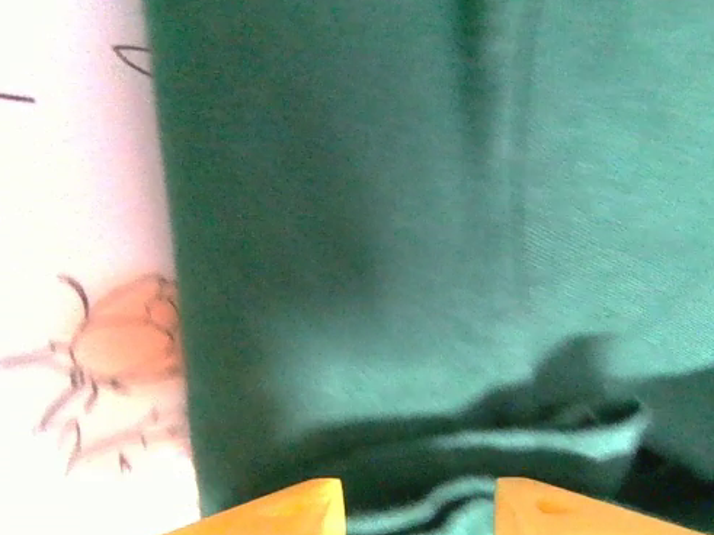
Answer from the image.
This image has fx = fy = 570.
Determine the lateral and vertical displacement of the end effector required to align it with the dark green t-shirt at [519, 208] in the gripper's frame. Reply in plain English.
In the tool frame, pointing the fingers straight at the dark green t-shirt at [519, 208] calls for a shift of 1.8 centimeters to the right and 4.1 centimeters up.
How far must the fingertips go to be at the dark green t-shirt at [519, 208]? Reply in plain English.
The dark green t-shirt sits 5.5 centimeters from the gripper's fingertips.
